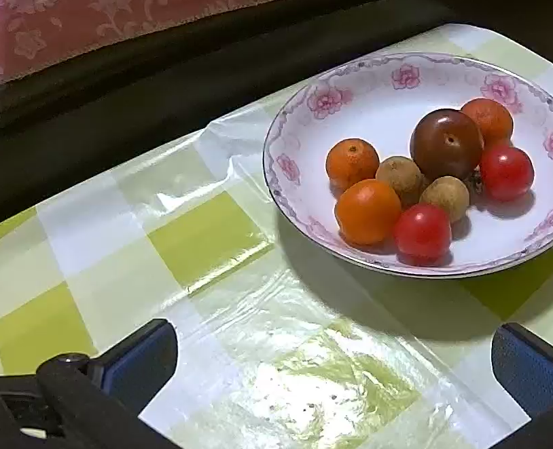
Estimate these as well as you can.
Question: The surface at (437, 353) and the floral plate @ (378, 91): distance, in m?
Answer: 0.181 meters

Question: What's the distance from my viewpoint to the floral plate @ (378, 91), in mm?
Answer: 320 millimeters

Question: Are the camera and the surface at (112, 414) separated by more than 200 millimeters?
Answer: no

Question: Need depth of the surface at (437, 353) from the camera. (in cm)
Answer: 21.6 centimeters

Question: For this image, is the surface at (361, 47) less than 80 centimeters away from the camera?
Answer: yes

